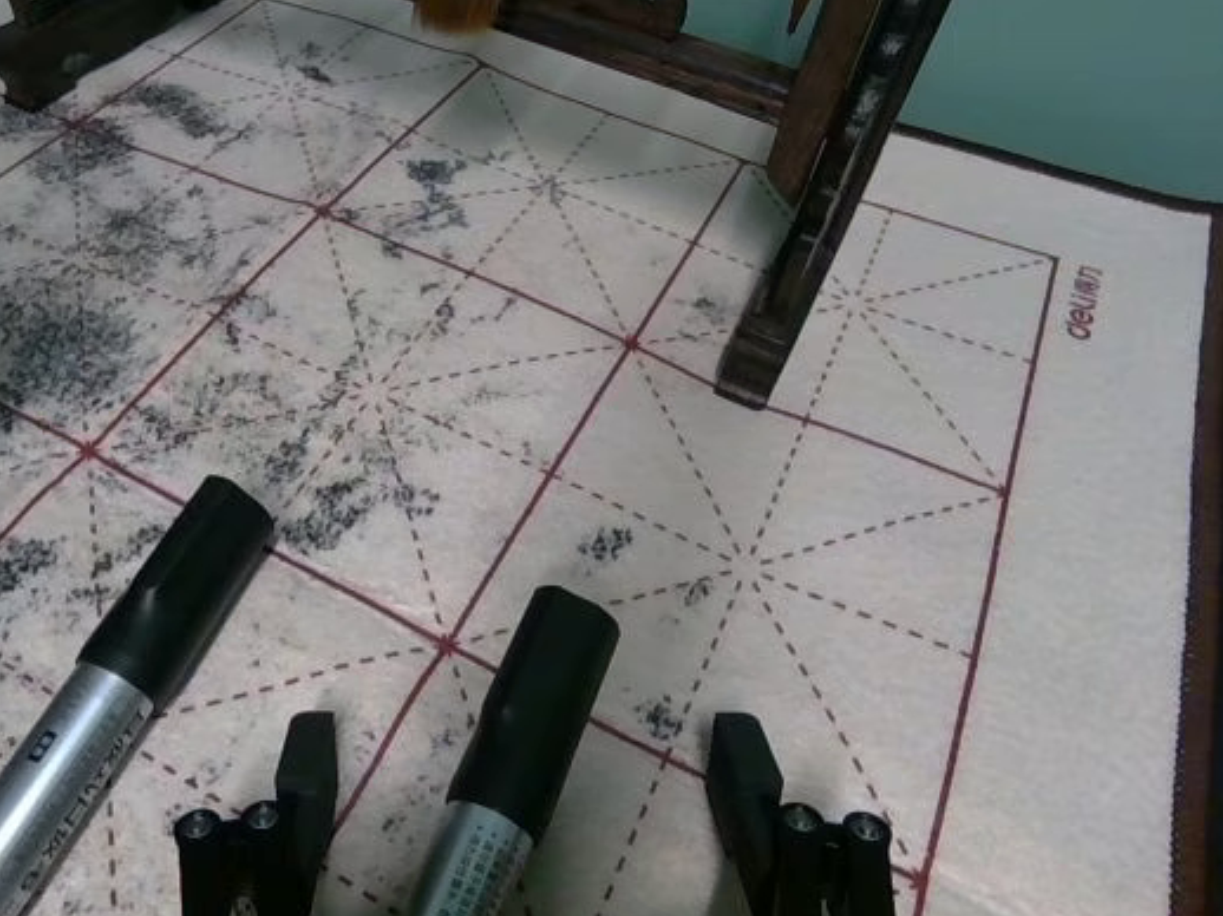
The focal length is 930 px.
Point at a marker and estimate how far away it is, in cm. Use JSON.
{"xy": [147, 643], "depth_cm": 17.8}
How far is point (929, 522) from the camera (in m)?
0.218
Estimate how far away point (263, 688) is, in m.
0.188
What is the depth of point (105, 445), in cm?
22.3
